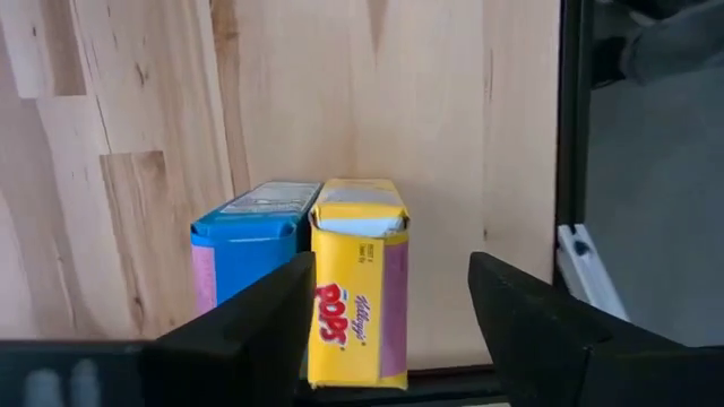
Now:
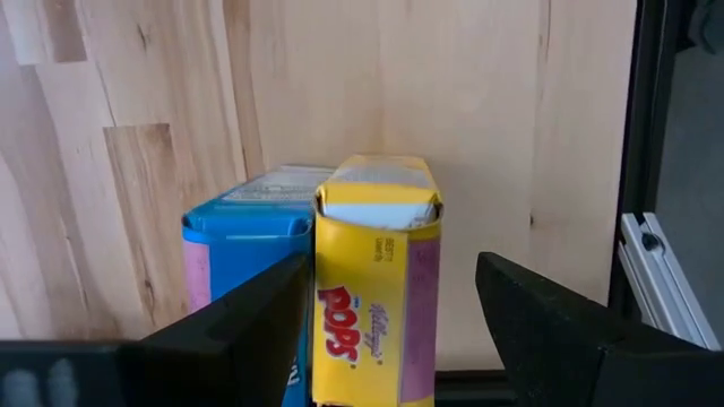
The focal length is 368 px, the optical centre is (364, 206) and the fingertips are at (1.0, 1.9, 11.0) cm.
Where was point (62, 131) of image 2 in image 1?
[59, 158]
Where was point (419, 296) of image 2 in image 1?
[393, 289]
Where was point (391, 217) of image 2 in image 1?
[370, 228]
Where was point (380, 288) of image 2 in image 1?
[363, 283]
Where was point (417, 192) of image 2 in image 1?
[390, 209]
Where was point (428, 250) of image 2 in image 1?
[399, 253]
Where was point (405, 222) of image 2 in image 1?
[381, 231]
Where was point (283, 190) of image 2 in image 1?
[270, 202]
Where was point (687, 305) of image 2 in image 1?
[610, 299]
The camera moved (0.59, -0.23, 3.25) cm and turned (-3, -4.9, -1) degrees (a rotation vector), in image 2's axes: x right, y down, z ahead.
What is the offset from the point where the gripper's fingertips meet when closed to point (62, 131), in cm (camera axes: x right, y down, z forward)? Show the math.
Match in image 1: (59, 158)
Lens distortion: small
With the camera's turn undone = (59, 158) rotated by (3, 4.9, 1) degrees = (107, 137)
Shift in x = 107 - 62 = 45 px
Pixels from centre = 107 - 364 = -257 px
Depth = (focal length · move right - pixels from centre · move ahead) / shift = (368 · 0.59 - (-257) · 3.25) / 45 = (217.12 - (-835.25)) / 45 = 1052.37 / 45 = 23.4 cm
Right of the camera ≈ -19.5 cm
Down from the camera ≈ -4.8 cm
From the fingertips = (right, down, depth) - fingertips = (-19.5, -4.8, 23.4) - (1.0, 1.9, 11.0) = (-20.5, -6.7, 12.4) cm
Between the fingers? no
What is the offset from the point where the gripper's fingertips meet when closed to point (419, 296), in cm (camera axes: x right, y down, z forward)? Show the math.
Match in image 1: (393, 289)
Lens distortion: small
With the camera's turn undone = (393, 289) rotated by (3, 4.9, 1) degrees = (423, 270)
Shift in y = 270 - 296 = -26 px
Pixels from centre = 270 - 206 = 64 px
Depth = (focal length · move down - pixels from centre · move ahead) / shift = (368 · (-0.23) - 64 · 3.25) / (-26) = (-84.64 - 208) / (-26) = -292.64 / (-26) = 11.3 cm
Right of the camera = (x - centre x) · depth / focal length = (419 - 364) · 11.3 / 368 = 1.7 cm
Down from the camera = (y - centre y) · depth / focal length = (296 - 206) · 11.3 / 368 = 2.8 cm
From the fingertips = (right, down, depth) - fingertips = (1.7, 2.8, 11.3) - (1.0, 1.9, 11.0) = (0.7, 0.9, 0.3) cm
Between the fingers? yes
